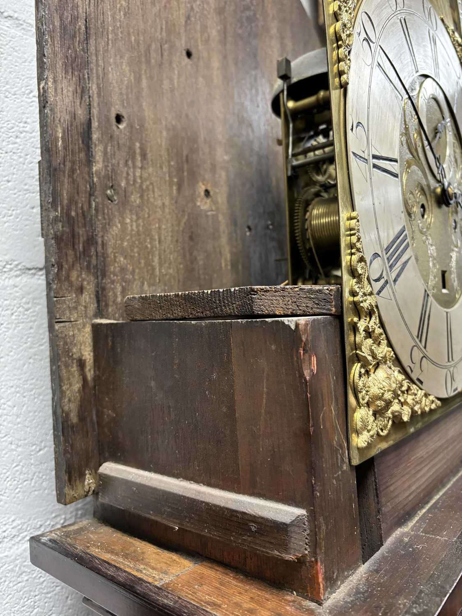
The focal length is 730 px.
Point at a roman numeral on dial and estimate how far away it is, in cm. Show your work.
Position in the image: (396, 257)
Endpoints: (379, 295), (404, 225)
Span in the image = √((404 − 379)² + (295 − 225)²) = 74 px
Actual span ≈ 3.9 cm
Depth = focal length × actual span ÷ span in the image = 730 × 3.9 ÷ 74 = 38.5 cm
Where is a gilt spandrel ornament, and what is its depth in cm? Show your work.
Position in the image: (376, 359)
Endpoints: (350, 214), (387, 433)
Span in the image = √((387 − 350)² + (433 − 214)²) = 222 px
Actual span ≈ 10.7 cm
Depth = focal length × actual span ÷ span in the image = 730 × 10.7 ÷ 222 = 35.2 cm
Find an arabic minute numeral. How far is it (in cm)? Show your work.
Position in the image: (368, 37)
Endpoints: (364, 10), (369, 66)
Span in the image = √((369 − 364)² + (66 − 10)²) = 56 px
Actual span ≈ 2.9 cm
Depth = focal length × actual span ÷ span in the image = 730 × 2.9 ÷ 56 = 37.8 cm
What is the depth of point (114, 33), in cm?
42.5
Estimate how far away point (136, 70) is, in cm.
43.9
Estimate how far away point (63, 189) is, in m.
0.394
